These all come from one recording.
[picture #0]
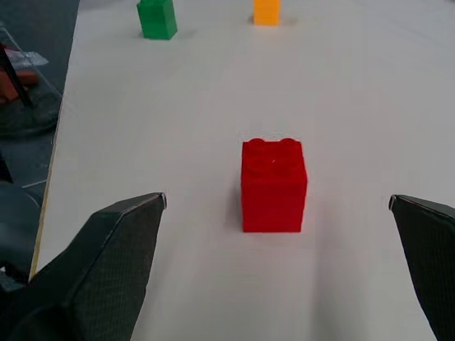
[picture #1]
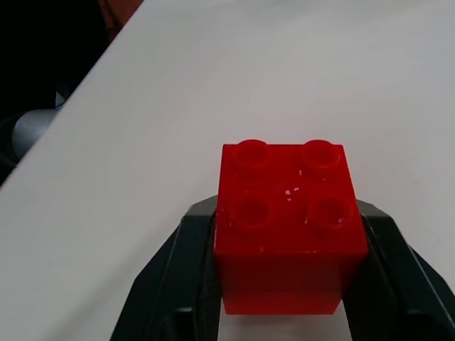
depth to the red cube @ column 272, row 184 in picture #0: 144 mm.
